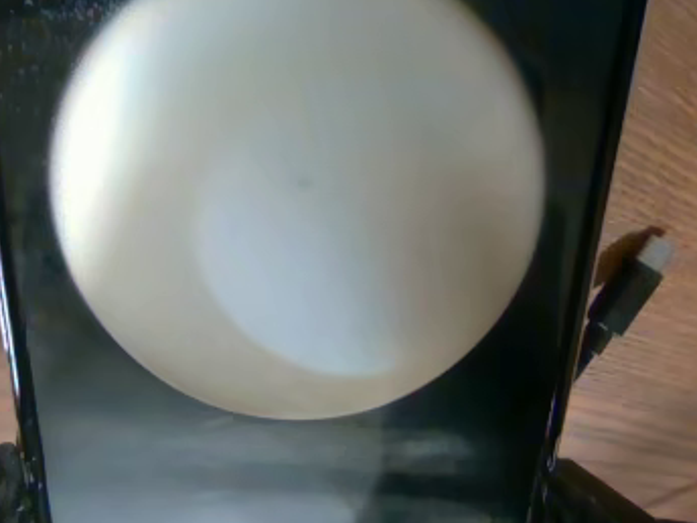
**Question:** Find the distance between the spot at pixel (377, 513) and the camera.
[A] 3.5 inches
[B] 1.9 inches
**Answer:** [A] 3.5 inches

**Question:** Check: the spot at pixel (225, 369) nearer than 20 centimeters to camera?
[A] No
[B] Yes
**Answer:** [B] Yes

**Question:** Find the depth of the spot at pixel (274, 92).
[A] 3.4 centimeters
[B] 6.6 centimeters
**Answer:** [B] 6.6 centimeters

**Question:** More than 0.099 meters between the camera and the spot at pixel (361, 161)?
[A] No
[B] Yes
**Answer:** [A] No

